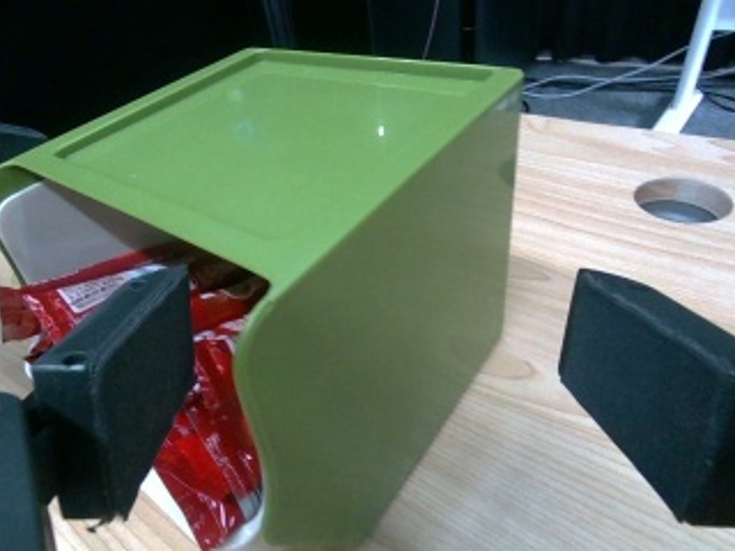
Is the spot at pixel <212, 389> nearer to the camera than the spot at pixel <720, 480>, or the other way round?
spot at pixel <720, 480>
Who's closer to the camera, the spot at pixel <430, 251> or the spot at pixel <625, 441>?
spot at pixel <625, 441>
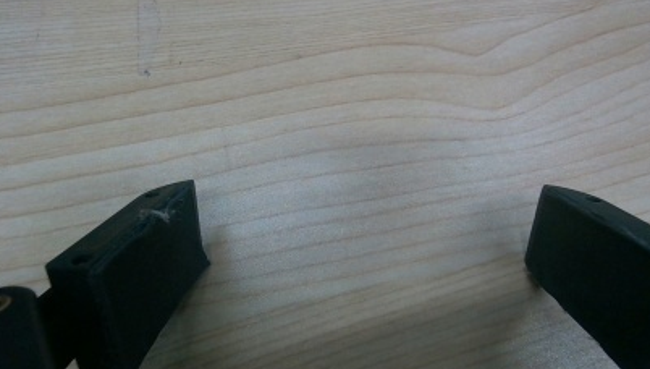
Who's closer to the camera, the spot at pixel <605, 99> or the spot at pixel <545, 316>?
spot at pixel <545, 316>
